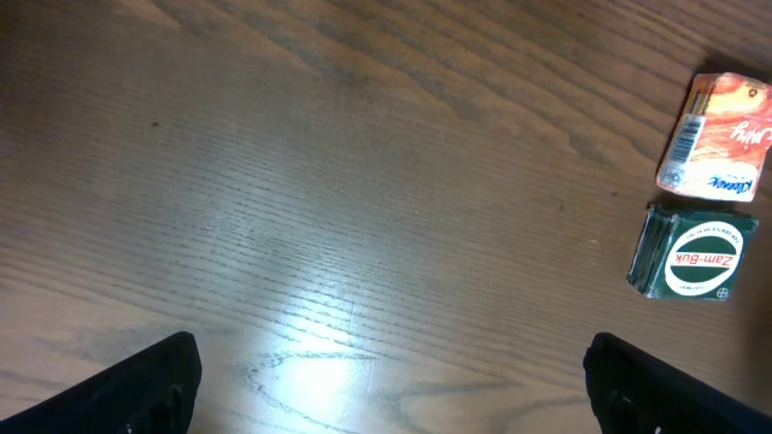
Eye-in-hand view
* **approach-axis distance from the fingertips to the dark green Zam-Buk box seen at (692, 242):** 6.1 inches
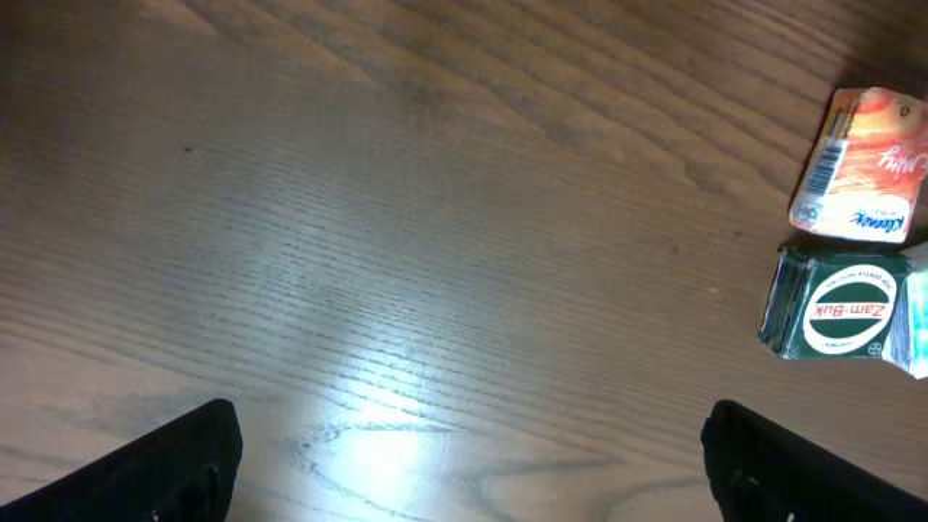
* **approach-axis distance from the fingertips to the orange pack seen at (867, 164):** 6.4 inches
